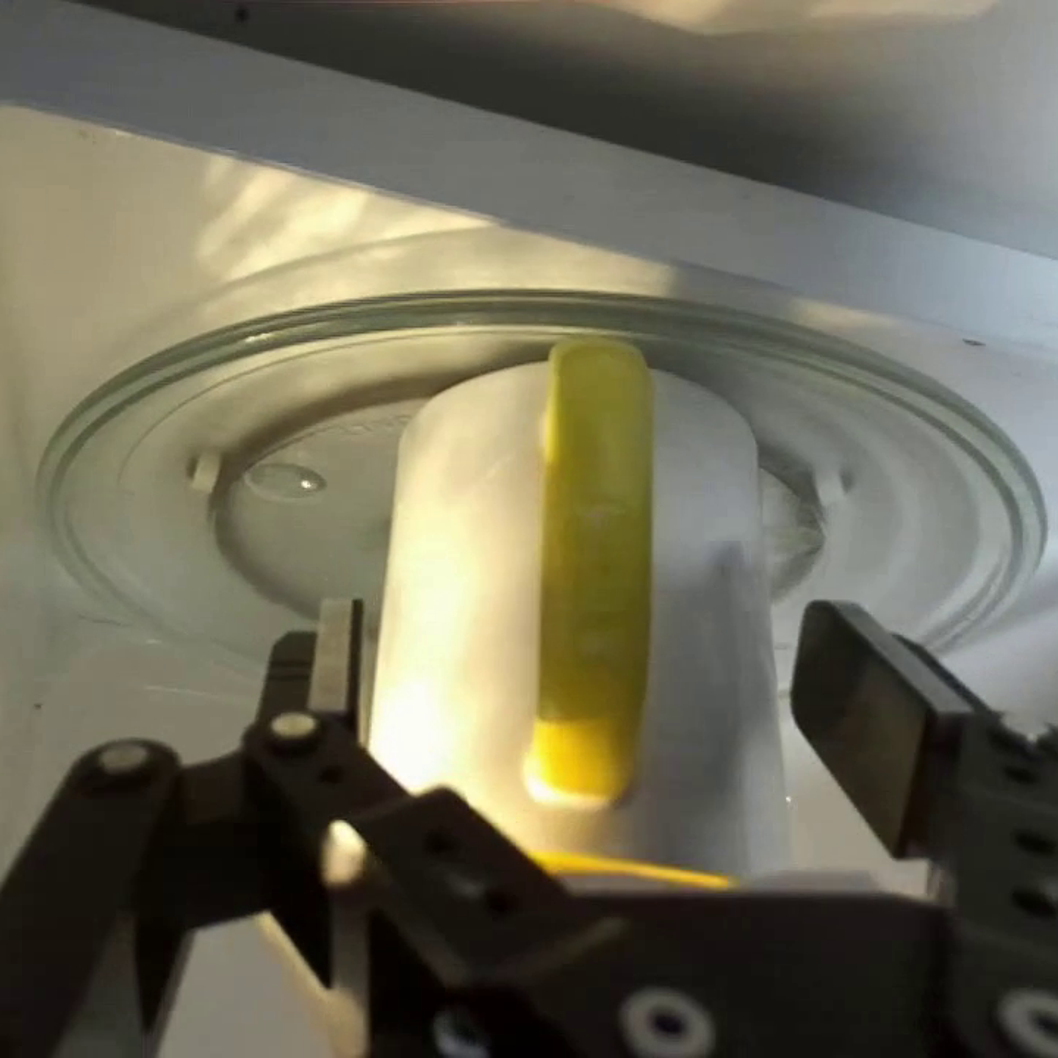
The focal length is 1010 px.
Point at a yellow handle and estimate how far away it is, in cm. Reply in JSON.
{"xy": [597, 420], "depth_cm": 16.4}
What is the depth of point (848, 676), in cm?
15.2
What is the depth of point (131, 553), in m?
0.303
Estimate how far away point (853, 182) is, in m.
0.218
